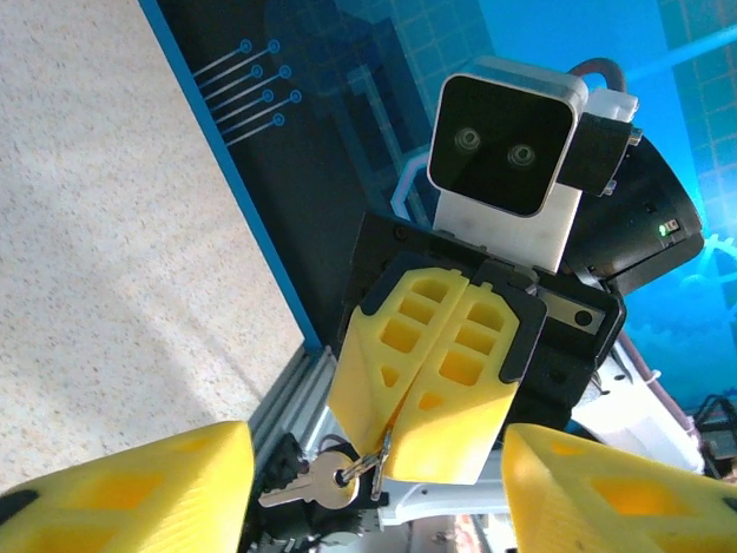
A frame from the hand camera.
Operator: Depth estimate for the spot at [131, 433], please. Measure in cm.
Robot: Approximately 39.2 cm
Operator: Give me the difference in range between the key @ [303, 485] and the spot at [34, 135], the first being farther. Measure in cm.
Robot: Approximately 7.0 cm
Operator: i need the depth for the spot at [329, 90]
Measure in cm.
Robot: Approximately 65.8 cm
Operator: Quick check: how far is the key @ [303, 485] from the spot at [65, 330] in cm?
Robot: Approximately 26.6 cm
